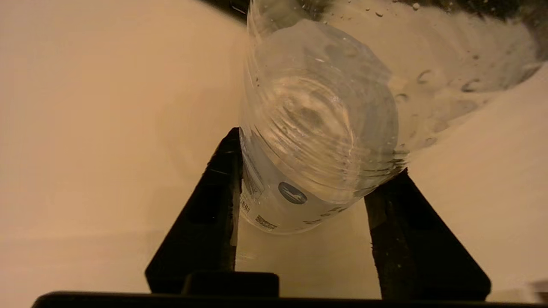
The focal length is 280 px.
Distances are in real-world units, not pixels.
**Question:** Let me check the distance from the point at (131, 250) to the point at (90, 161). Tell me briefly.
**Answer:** I get 5cm.

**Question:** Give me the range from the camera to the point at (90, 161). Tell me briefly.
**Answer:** About 13cm from the camera.

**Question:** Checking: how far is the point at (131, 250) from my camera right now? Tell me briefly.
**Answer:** It's about 12cm away.

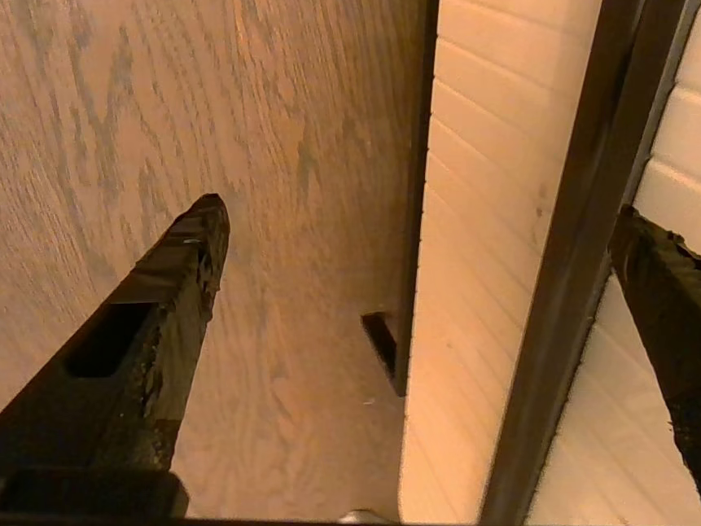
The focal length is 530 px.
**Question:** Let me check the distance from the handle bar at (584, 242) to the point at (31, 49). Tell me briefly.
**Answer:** I get 34cm.

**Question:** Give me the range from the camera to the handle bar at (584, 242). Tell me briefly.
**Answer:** About 17cm from the camera.

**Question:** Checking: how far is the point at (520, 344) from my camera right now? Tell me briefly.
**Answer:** It's about 24cm away.

